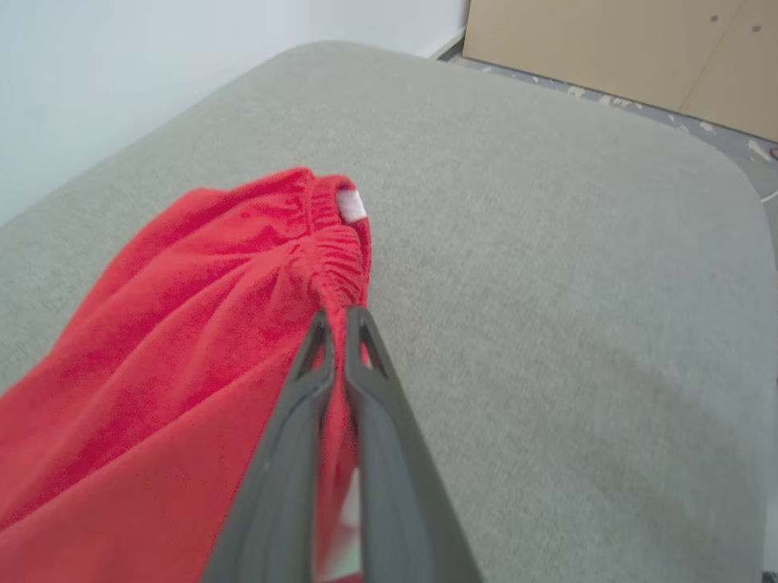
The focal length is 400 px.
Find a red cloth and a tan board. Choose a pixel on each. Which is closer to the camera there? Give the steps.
Red cloth: at (77, 492), depth ~ 13.4 cm
Tan board: at (628, 47), depth ~ 105.0 cm
Comparison: 13.4 < 105.0
Closer: red cloth
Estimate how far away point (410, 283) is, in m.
0.23
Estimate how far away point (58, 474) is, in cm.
14.0
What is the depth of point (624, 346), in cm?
20.9
